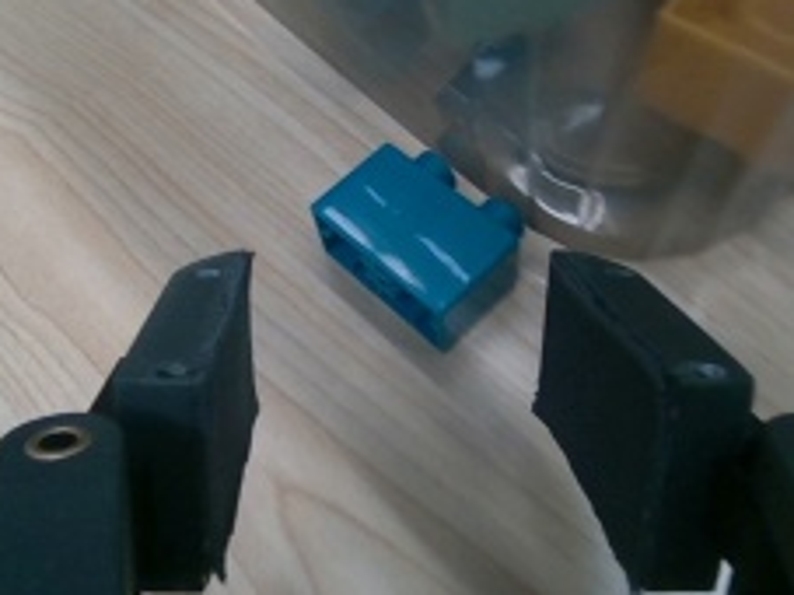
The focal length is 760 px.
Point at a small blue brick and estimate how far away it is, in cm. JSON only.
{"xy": [414, 236], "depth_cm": 12.6}
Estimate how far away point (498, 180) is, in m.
0.144
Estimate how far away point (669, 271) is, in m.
0.131
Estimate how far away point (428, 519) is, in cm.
11.8
